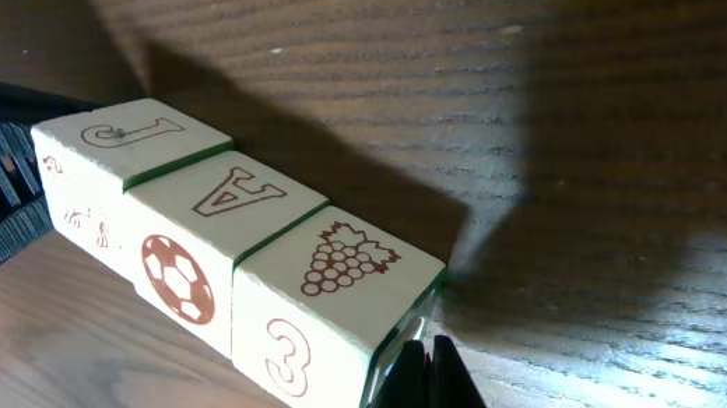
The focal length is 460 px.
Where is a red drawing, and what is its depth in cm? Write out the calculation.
Location: (179, 282)
Endpoints: (151, 235), (204, 323)
Size in pixels = √((204 − 151)² + (323 − 235)²) = 103 px
Real size ≈ 2.1 cm
Distance from the camera = focal length × real size / size in pixels = 460 × 2.1 / 103 = 9.4 cm
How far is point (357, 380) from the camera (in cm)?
7.7
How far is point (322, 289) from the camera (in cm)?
8.1
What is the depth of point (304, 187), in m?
0.104
